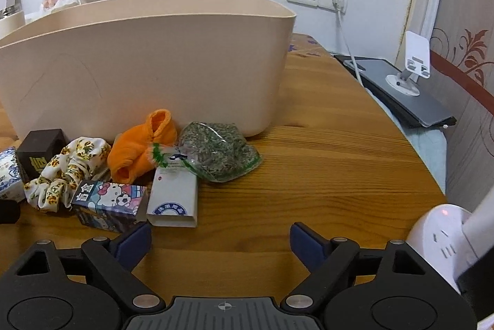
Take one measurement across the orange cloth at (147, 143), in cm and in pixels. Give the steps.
Actual span: about 6.1 cm
Opposite edges: (110, 170), (176, 124)
Span in the image = sqrt((176 - 110)^2 + (170 - 124)^2) = 80 px
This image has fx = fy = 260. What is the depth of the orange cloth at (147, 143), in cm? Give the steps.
Depth = focal length * actual span / span in the image = 260 * 6.1 / 80 = 19.8 cm
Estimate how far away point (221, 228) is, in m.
0.17
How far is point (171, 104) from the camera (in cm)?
19.5
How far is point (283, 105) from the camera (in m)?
0.30
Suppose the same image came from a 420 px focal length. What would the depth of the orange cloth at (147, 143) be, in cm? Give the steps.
Depth = focal length * actual span / span in the image = 420 * 6.1 / 80 = 32.0 cm
